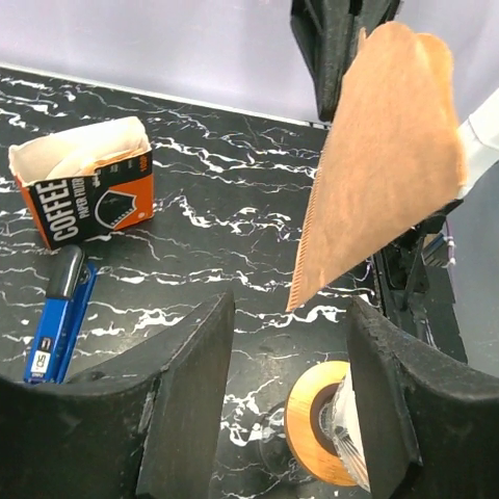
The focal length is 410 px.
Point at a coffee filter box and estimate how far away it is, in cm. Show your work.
Position in the image: (84, 177)
Edge pixels: (25, 199), (152, 163)
Apparent span = sqrt((152 - 25)**2 + (199 - 163)**2) = 132 px
True span ~ 13.3 cm
Distance = focal length * true span / apparent span = 410 * 13.3 / 132 = 41.3 cm
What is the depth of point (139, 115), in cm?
64.9
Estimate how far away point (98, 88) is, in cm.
65.4
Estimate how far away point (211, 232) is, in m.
0.575
